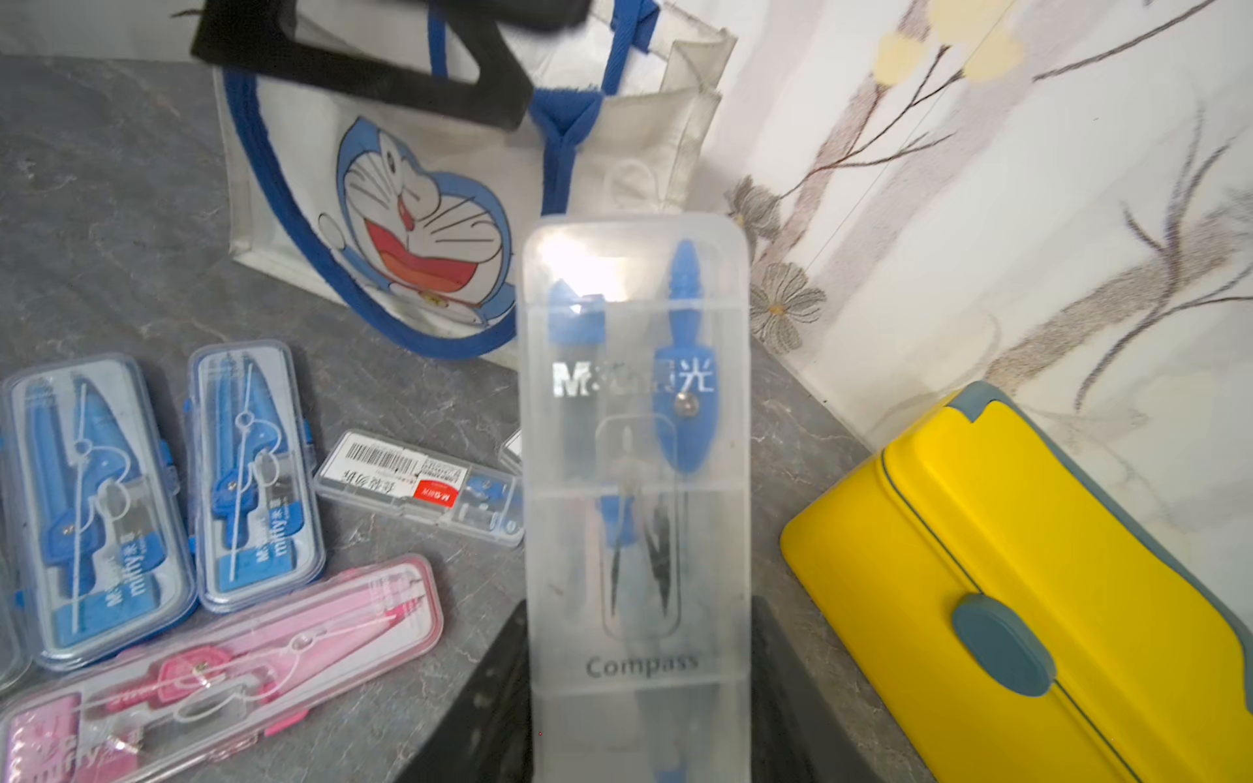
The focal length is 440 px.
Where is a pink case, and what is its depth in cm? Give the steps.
Position in the image: (224, 671)
Edges: (198, 627), (243, 748)
Apparent span = √((243 − 198)² + (748 − 627)²) = 129 px
True span ≈ 5.6 cm
Distance from the camera = focal length × true span ÷ apparent span = 440 × 5.6 ÷ 129 = 19.1 cm
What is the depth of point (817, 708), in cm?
6.6
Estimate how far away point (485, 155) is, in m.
0.203
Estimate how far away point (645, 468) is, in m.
0.078
